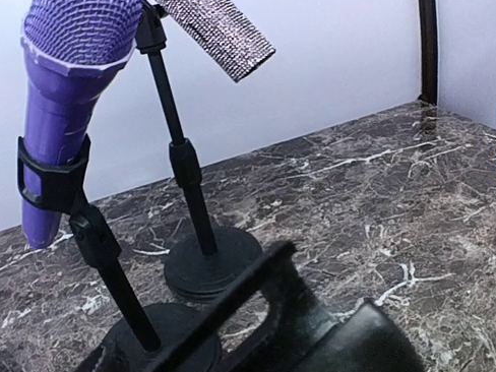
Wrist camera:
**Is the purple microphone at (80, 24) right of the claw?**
No

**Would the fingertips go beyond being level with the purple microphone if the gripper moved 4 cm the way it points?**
No

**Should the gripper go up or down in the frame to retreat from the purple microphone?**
down

